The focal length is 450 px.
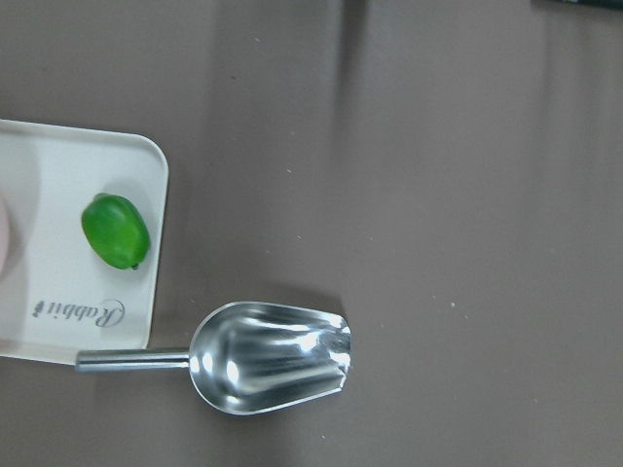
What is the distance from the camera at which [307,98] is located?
440mm

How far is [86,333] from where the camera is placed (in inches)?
16.96

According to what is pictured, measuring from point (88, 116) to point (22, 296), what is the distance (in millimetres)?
185

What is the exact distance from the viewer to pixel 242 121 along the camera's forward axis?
0.44 meters

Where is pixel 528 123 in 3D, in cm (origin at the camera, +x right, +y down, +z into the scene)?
(21.0, -10.7, 43.9)

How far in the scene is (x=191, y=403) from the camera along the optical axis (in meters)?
0.43

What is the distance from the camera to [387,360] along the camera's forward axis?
0.43 m

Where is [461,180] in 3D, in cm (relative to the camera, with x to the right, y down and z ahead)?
(14.5, -5.0, 43.8)

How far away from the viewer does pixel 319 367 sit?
406 millimetres

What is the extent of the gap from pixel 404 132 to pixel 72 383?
0.40 metres

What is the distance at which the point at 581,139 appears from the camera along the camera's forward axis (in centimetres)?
43.9

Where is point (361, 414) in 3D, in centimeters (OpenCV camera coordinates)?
(4.7, 17.5, 43.0)

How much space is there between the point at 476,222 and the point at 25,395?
1.530 feet

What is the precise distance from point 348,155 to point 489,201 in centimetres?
14.4

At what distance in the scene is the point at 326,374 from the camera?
0.41 metres

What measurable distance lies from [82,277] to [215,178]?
159mm

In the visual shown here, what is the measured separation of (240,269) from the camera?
43.4 centimetres

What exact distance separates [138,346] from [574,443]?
428 millimetres
